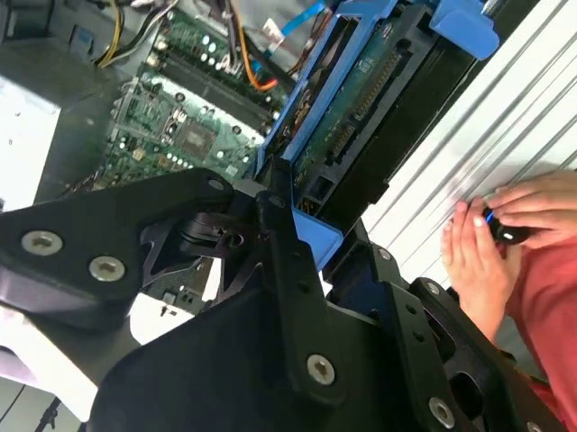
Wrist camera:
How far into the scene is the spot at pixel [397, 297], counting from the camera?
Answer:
Approx. 3.8 inches
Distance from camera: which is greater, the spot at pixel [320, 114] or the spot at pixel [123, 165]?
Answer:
The spot at pixel [123, 165]
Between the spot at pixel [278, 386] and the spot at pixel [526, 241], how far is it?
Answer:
Approx. 20.8 inches
